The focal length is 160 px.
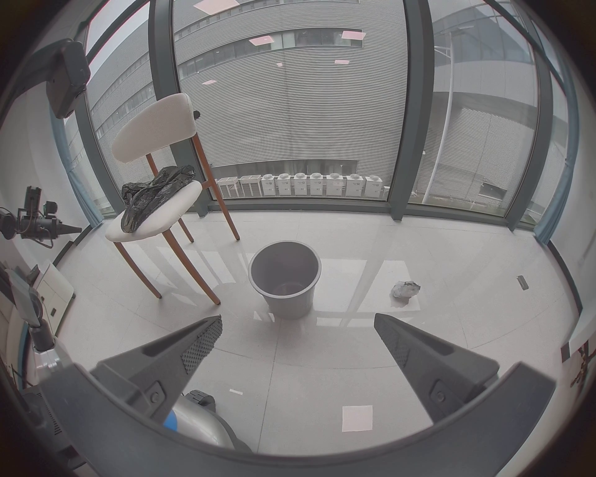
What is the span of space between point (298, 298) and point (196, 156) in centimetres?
114.5

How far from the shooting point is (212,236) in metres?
0.98

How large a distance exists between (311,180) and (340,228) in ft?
1.24

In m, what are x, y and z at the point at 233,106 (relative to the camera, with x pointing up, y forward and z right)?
(0.798, 0.765, -0.383)

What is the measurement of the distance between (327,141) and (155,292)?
124.8cm

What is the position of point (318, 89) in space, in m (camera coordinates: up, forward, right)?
(0.799, 0.673, 0.112)

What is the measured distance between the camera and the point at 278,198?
1155 millimetres

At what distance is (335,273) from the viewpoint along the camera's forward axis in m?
0.73

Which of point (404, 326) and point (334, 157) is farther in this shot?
point (334, 157)

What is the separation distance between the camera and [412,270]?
0.70 m

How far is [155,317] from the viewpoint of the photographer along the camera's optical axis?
570mm

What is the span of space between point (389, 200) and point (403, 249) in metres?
0.40

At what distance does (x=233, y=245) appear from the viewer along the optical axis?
0.91m

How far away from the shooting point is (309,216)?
1.07m

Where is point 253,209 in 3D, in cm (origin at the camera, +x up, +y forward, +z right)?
(21.7, 116.5, -32.6)

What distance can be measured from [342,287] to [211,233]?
87.4 centimetres

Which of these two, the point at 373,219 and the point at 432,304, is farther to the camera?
the point at 373,219

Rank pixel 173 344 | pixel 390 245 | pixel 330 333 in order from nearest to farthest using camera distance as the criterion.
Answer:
pixel 173 344
pixel 330 333
pixel 390 245

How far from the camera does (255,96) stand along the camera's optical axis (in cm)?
72.5

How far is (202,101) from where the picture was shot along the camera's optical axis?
73.5 cm

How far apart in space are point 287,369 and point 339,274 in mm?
451

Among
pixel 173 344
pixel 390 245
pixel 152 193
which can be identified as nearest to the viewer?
pixel 173 344
